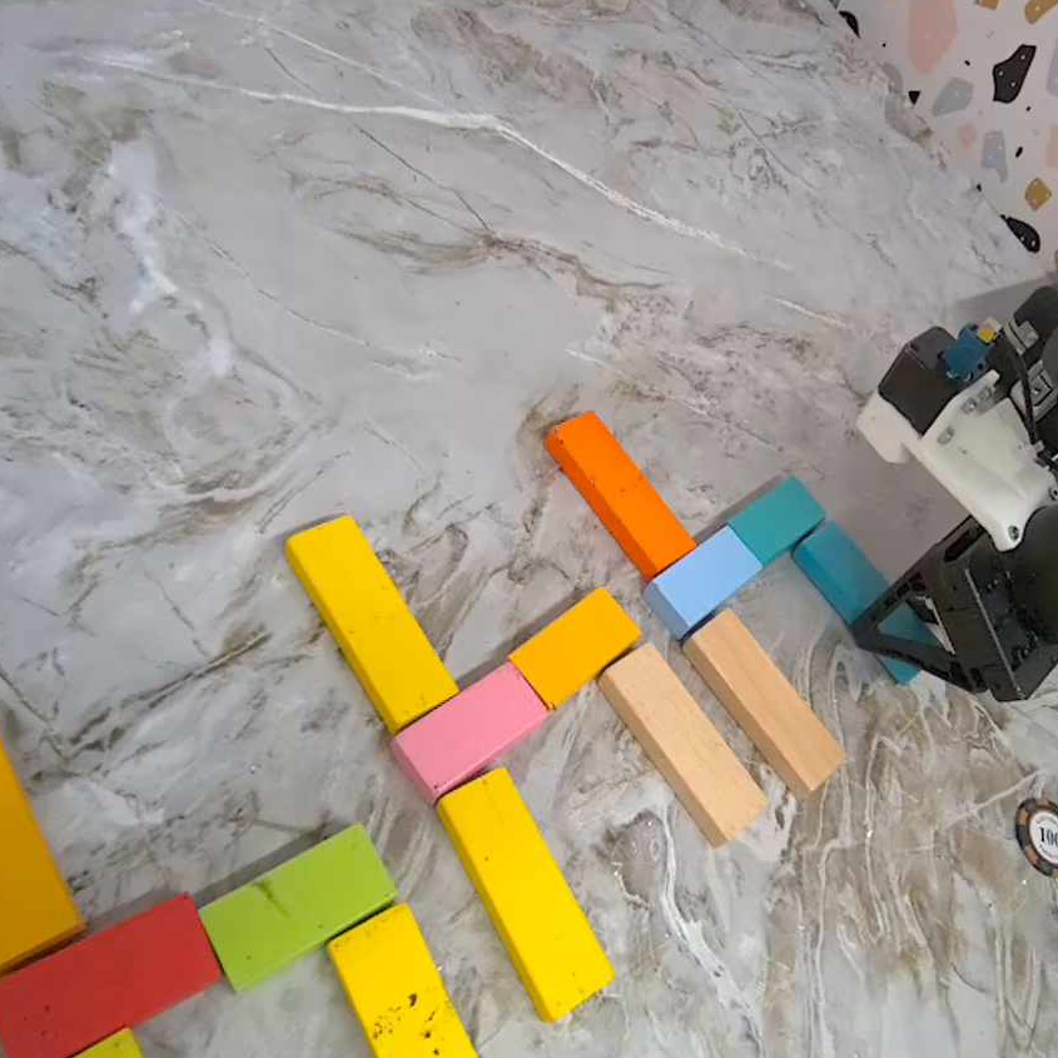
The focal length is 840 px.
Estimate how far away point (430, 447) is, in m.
0.415
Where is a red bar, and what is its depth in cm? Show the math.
Location: (108, 982)
Endpoints: (79, 942), (124, 1027)
Span in pixels = sqrt((124 - 79)**2 + (1027 - 942)**2) = 96 px
Physical span ~ 3.0 cm
Depth = focal length * physical span / span in pixels = 840 * 3.0 / 96 = 26.2 cm
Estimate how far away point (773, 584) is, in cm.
45.7
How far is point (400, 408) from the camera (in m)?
0.417
